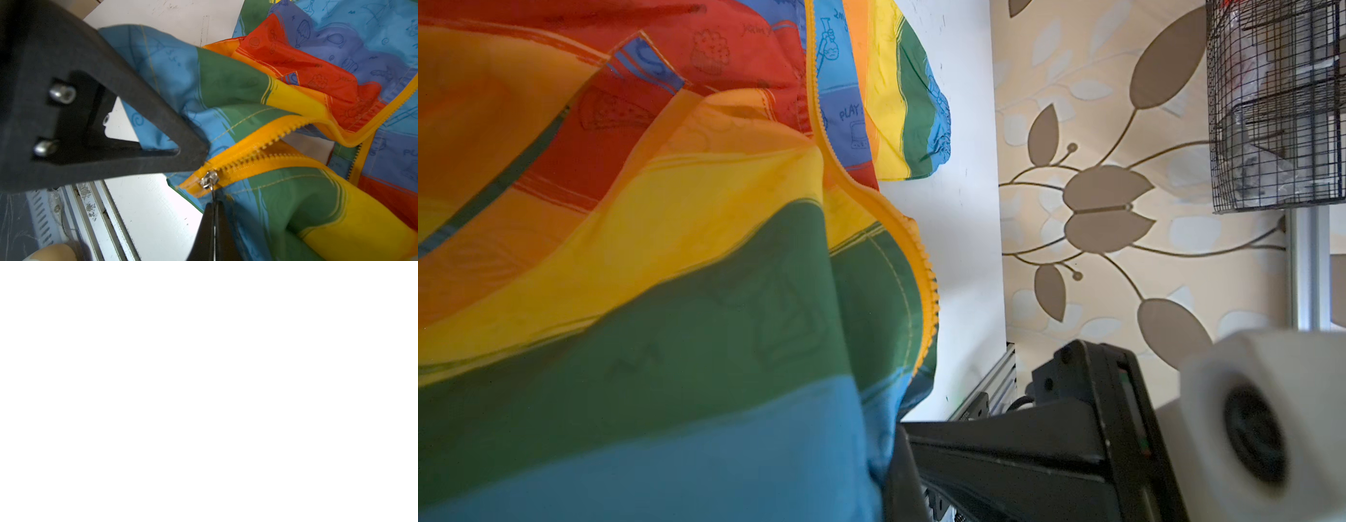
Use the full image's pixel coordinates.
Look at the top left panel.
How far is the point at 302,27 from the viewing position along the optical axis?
0.19 m

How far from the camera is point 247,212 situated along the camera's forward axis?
0.266 feet

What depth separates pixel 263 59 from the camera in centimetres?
19.3

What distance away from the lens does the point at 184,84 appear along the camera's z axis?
80 mm

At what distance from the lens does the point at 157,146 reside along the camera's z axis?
0.260ft

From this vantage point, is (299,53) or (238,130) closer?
(238,130)

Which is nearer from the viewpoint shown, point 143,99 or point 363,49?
point 143,99

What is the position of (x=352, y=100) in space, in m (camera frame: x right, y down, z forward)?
(0.153, -0.027, 0.161)

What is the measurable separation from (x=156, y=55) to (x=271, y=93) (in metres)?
0.08

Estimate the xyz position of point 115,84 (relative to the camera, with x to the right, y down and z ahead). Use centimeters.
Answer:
(-4.0, -1.6, 5.8)

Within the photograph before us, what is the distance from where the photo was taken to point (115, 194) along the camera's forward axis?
23.0cm

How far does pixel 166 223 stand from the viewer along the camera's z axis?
7.94 inches

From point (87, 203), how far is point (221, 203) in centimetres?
26.0

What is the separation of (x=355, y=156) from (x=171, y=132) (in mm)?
209

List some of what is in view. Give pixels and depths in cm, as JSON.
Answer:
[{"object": "silver slider", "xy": [209, 180], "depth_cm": 8.6}]

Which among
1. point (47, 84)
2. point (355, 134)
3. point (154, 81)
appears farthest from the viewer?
point (355, 134)

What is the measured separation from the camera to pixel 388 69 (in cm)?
16.3

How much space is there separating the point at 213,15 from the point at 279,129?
0.30 metres
